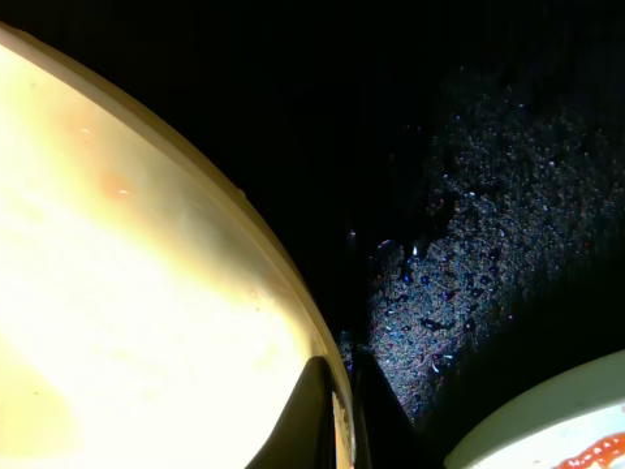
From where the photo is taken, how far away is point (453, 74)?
0.226 ft

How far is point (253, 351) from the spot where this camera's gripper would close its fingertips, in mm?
20

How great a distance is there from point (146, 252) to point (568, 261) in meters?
0.09

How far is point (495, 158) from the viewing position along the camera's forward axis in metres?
0.07

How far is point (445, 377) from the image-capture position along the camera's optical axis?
0.10m

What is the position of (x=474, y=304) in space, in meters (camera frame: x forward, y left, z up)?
(0.093, -0.036, -0.016)

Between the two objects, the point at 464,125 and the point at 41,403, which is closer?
the point at 464,125

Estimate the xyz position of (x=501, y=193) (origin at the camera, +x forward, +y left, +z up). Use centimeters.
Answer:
(7.9, -3.6, 0.8)

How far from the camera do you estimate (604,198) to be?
0.08 meters

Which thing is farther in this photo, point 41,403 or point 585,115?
point 41,403

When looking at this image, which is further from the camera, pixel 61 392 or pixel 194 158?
pixel 61 392

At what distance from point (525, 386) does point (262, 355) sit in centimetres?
6.7

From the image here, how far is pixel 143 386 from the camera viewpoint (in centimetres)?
10.9

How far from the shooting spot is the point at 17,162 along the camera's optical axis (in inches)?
3.25

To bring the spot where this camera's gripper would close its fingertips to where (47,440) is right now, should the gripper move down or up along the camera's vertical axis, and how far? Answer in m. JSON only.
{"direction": "down", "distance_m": 0.028}

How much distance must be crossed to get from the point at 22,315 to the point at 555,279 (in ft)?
0.40

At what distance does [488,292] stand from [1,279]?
10.9cm

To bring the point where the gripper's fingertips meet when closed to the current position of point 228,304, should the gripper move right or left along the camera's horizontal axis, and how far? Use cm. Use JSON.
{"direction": "left", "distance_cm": 2.2}

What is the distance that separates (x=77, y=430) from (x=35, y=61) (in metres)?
0.10

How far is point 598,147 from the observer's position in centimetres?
7.2

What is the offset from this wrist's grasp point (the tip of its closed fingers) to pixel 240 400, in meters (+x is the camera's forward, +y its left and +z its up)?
(0.013, 0.022, -0.008)

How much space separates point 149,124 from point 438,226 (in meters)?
0.06

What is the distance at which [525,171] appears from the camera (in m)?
0.08

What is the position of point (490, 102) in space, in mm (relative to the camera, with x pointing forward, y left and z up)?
(70, -30, 23)

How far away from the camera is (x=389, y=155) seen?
0.08 meters
